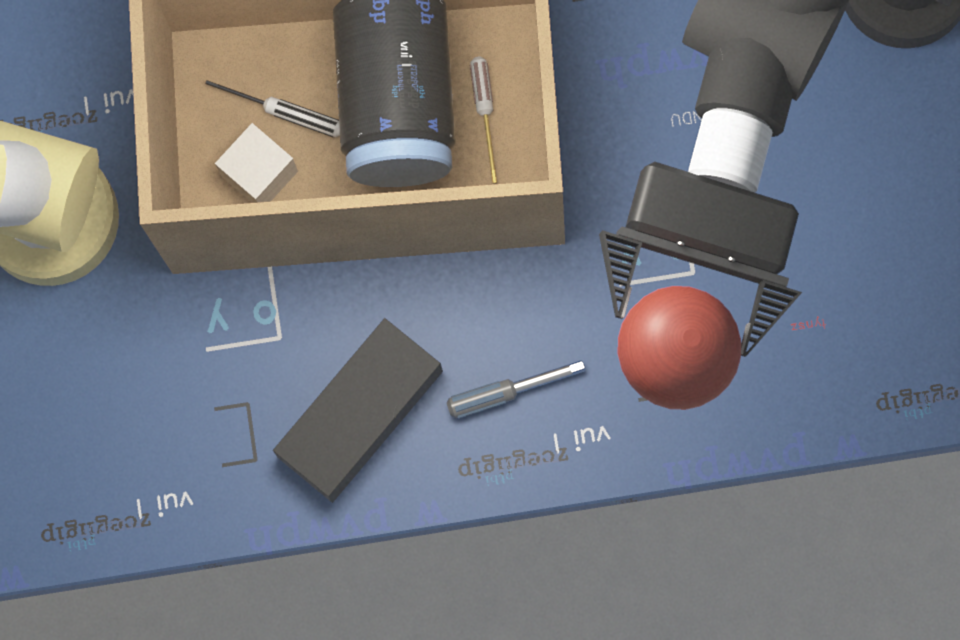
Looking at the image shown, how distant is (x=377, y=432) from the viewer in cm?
225.5

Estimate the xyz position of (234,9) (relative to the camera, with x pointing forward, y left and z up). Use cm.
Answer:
(231.0, 18.6, 23.6)

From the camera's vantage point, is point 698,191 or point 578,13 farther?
point 578,13

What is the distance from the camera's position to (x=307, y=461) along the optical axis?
225.2 cm

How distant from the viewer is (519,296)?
2308mm

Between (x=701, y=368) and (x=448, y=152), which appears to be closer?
(x=701, y=368)

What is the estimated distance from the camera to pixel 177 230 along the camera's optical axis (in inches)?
85.89

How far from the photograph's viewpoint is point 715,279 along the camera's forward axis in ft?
7.560

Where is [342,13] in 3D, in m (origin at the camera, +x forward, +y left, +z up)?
(2.220, 0.100, 0.224)

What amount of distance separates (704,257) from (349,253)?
443 millimetres

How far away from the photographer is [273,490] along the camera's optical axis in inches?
90.00

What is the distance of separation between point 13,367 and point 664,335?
0.640 metres

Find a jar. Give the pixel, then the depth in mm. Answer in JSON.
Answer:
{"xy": [394, 90], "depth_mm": 2188}

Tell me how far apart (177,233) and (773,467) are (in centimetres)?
47.8

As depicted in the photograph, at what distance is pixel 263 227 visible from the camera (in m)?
2.191

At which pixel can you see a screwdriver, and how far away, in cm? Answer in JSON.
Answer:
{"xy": [505, 391], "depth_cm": 227.7}

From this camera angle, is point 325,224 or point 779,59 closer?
point 779,59

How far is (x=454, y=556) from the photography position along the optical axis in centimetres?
315.7

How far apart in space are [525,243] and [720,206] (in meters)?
0.397
